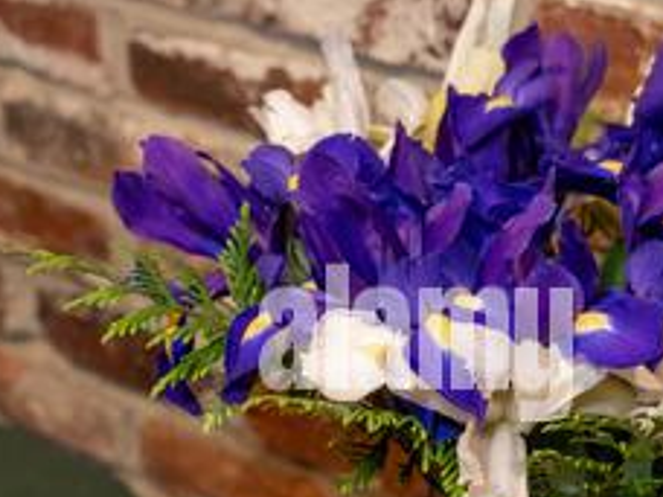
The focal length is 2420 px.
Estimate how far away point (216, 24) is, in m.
1.425
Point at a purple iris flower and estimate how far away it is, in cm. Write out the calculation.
Pixel: (178, 199)
Edges: (117, 172), (234, 222)
Size in pixels = √((234 - 117)² + (222 - 172)²) = 127 px
Actual size ≈ 5.5 cm
Distance = focal length · actual size / size in pixels = 2420 · 5.5 / 127 = 104.8 cm
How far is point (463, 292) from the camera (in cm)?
98.6
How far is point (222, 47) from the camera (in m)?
1.423
